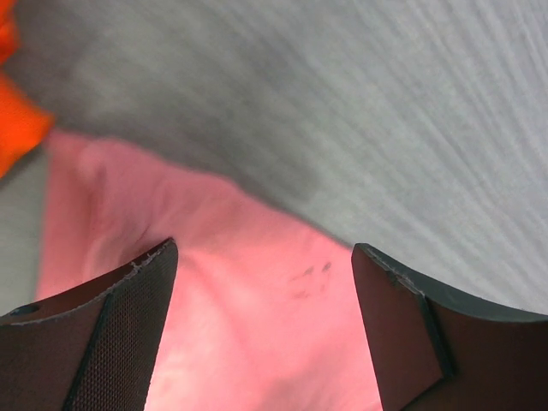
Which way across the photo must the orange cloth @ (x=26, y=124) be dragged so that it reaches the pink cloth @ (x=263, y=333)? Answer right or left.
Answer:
right
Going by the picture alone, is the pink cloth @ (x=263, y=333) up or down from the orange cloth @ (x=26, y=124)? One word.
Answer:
down
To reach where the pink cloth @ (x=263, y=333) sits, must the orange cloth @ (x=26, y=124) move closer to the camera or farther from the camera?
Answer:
farther
